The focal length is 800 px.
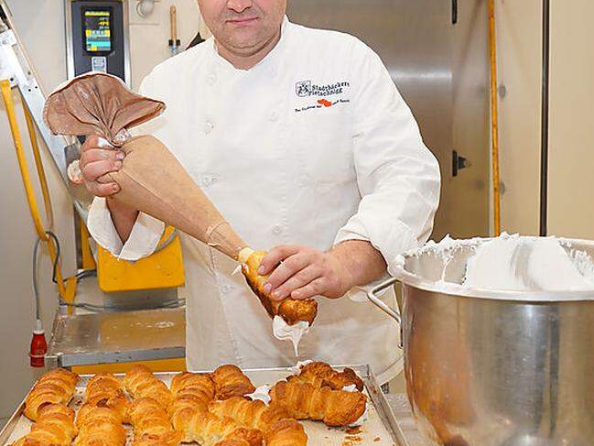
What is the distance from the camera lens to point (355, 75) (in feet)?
5.75

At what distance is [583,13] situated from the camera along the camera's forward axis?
416cm

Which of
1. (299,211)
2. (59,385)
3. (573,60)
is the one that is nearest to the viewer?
(59,385)

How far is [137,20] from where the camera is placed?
124 inches

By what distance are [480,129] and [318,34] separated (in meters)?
3.03

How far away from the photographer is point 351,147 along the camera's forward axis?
1748 millimetres

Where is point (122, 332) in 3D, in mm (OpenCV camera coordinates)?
(-537, 339, 2502)

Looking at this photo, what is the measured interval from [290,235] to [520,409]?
0.97 m

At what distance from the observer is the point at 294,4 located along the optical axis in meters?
4.27

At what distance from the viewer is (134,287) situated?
2.71 meters

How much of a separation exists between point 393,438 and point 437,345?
1.02 feet

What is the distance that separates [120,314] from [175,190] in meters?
1.46

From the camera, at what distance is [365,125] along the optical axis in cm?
171

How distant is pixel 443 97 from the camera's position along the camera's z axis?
457cm

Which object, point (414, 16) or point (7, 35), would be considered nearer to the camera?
point (7, 35)

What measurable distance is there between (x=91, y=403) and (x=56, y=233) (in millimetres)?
2088

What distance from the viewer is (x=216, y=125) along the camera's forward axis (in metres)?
1.78

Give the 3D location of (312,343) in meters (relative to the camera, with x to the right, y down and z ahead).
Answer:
(0.04, 0.27, 1.80)

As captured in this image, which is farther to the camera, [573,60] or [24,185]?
[573,60]

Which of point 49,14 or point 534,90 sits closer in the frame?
point 49,14

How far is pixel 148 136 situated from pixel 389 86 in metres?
0.60

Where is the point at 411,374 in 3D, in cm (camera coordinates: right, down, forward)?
(14, 19, 100)

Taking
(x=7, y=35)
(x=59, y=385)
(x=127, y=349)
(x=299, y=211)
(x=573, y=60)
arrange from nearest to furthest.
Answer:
(x=59, y=385) → (x=299, y=211) → (x=127, y=349) → (x=7, y=35) → (x=573, y=60)
